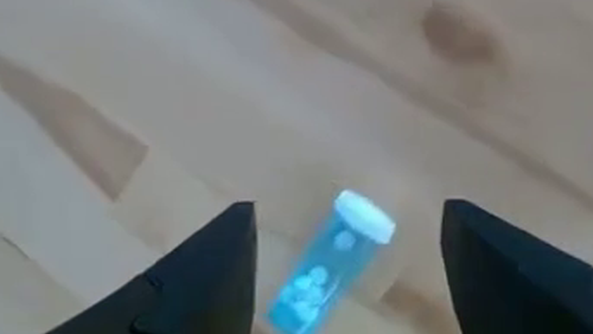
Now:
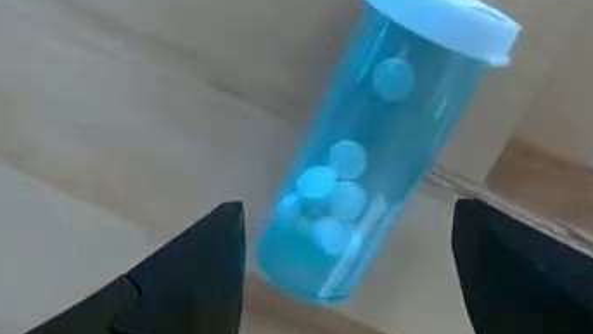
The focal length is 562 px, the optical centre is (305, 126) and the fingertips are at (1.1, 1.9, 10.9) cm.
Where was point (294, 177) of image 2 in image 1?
[292, 279]
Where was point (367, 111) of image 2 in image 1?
[330, 253]
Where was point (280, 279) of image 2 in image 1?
[278, 326]
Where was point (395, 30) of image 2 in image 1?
[343, 220]
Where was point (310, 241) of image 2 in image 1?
[293, 311]
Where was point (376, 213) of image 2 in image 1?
[326, 303]
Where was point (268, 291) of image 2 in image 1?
[268, 333]
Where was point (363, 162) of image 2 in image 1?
[325, 277]
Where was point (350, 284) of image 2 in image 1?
[310, 333]
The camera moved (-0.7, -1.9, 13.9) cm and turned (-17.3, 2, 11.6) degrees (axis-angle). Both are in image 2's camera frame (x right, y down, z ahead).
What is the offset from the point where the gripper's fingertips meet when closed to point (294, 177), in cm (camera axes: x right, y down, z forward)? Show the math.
Match in image 1: (292, 279)
Lens distortion: small
With the camera's turn undone = (292, 279) rotated by (17.3, -2, -11.6) degrees = (286, 108)
Shift in y = 108 − 177 = -69 px
Pixels from centre = 108 − 126 = -18 px
Depth = (focal length × move down − pixels from centre × move ahead) ÷ shift = (562 × (-1.9) − (-18) × 13.9) ÷ (-69) = (-1067.8 − (-250.2)) ÷ (-69) = -817.6 ÷ (-69) = 11.8 cm
Right of the camera = (x − centre x) × depth ÷ focal length = (294 − 305) × 11.8 ÷ 562 = -0.2 cm
Down from the camera = (y − centre y) × depth ÷ focal length = (177 − 126) × 11.8 ÷ 562 = 1.1 cm
Offset = (right, down, depth) − fingertips = (-0.2, 1.1, 11.8) − (1.1, 1.9, 10.9) = (-1.3, -0.8, 0.9) cm
Would the fingertips close on that exact spot? maybe
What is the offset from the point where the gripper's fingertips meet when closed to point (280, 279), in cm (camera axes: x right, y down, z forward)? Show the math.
Match in image 1: (278, 326)
Lens distortion: small
With the camera's turn undone = (278, 326) rotated by (17.3, -2, -11.6) degrees = (282, 153)
Shift in y = 153 − 279 = -126 px
Pixels from centre = 153 − 126 = 27 px
Depth = (focal length × move down − pixels from centre × move ahead) ÷ shift = (562 × (-1.9) − 27 × 13.9) ÷ (-126) = (-1067.8 − 375.3) ÷ (-126) = -1443.1 ÷ (-126) = 11.5 cm
Right of the camera = (x − centre x) × depth ÷ focal length = (280 − 305) × 11.5 ÷ 562 = -0.5 cm
Down from the camera = (y − centre y) × depth ÷ focal length = (279 − 126) × 11.5 ÷ 562 = 3.1 cm
Offset = (right, down, depth) − fingertips = (-0.5, 3.1, 11.5) − (1.1, 1.9, 10.9) = (-1.6, 1.2, 0.6) cm
Would the fingertips close on that exact spot? maybe
